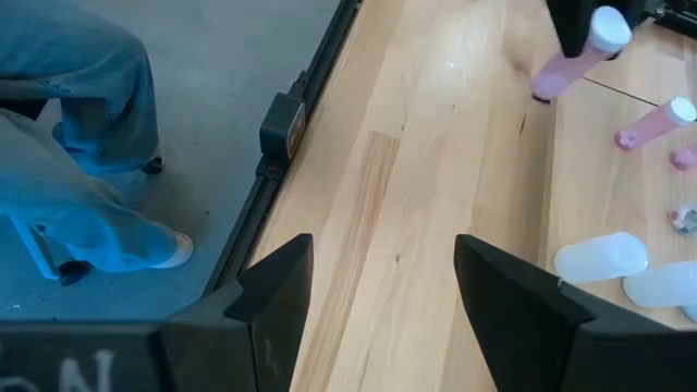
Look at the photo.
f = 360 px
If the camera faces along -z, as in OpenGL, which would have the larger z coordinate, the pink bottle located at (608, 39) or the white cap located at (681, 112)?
the pink bottle
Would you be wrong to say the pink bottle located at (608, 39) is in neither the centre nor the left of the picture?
no
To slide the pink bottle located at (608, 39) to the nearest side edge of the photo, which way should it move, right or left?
right
